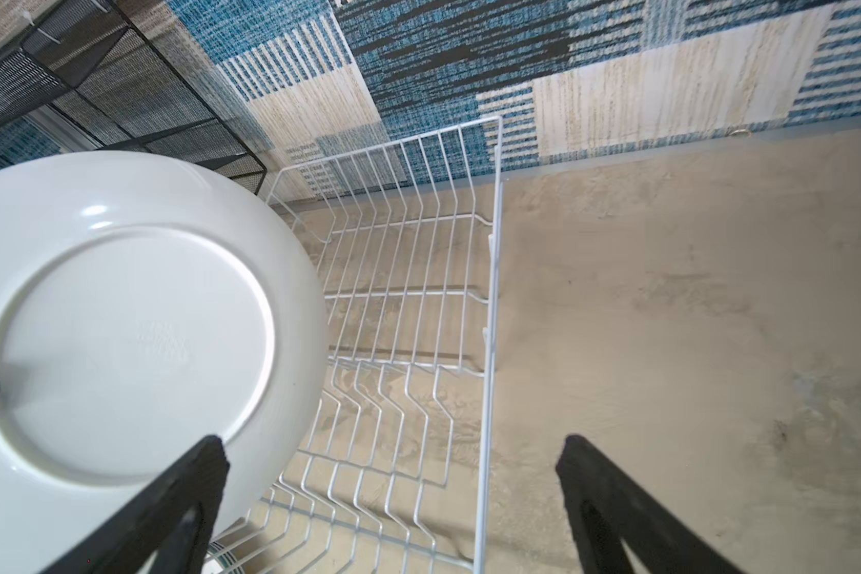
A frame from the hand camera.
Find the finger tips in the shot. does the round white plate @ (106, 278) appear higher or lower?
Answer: Higher.
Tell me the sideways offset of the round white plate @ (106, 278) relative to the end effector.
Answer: Left: 5.4 inches.
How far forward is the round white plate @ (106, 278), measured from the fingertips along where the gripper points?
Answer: Roughly 3.4 inches.
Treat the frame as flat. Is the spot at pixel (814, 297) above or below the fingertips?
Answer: Above.
